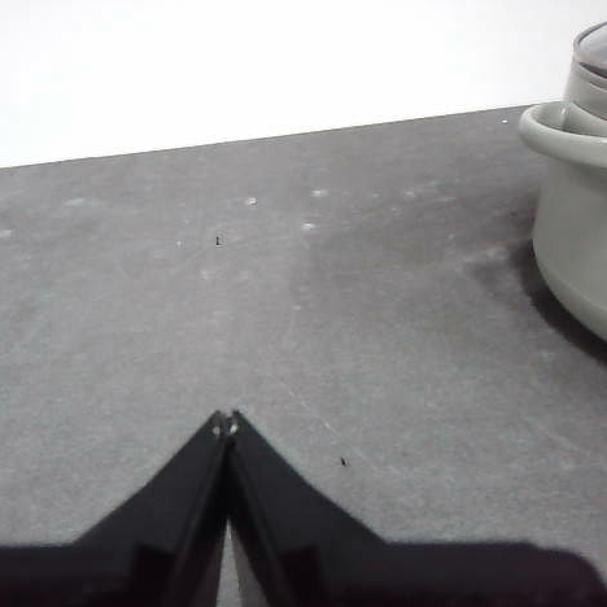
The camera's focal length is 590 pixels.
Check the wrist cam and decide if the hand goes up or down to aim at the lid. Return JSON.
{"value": "up"}
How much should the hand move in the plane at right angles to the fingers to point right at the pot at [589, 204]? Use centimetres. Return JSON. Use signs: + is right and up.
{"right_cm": 17.2, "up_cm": 2.1}
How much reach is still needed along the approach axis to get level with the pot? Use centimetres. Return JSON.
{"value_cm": 16.6}
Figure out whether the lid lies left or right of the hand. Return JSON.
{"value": "right"}
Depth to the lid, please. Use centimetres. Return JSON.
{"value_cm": 33.3}
